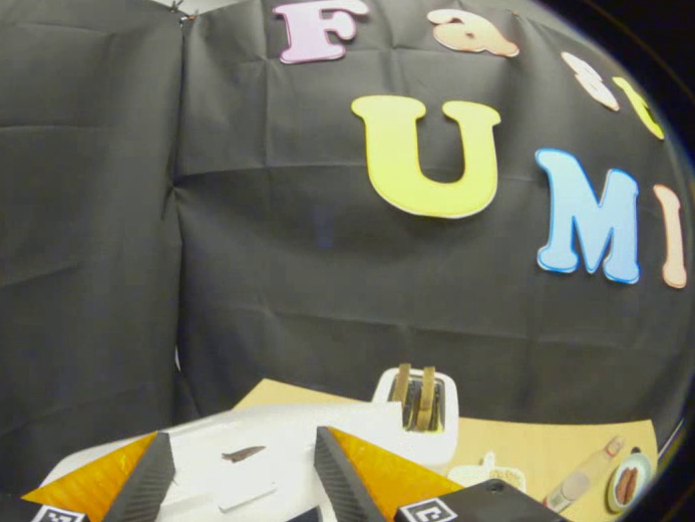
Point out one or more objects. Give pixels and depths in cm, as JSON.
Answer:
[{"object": "white rice cooker", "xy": [248, 494], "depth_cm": 9.7}]

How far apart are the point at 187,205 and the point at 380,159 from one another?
46.6 cm

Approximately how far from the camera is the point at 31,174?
1.077 ft

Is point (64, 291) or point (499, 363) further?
point (499, 363)

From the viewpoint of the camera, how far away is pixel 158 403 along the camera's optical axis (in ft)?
1.938

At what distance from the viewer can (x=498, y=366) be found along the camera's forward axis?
24.74 inches

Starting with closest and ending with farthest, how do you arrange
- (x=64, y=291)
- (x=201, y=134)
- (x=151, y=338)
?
(x=64, y=291), (x=151, y=338), (x=201, y=134)

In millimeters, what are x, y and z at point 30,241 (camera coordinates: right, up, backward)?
(-511, 60, -336)

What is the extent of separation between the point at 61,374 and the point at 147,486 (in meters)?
0.559

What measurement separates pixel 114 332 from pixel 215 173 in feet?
1.540

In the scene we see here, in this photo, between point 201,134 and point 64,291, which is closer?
point 64,291

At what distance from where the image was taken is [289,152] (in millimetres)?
650

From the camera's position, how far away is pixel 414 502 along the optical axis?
0.073 m

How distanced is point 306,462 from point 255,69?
0.850 m

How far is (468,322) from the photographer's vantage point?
0.634 m

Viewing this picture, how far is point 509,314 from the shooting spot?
617mm

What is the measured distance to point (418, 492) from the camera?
0.080 meters

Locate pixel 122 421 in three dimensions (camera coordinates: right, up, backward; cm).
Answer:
(-47.1, -40.4, -48.9)
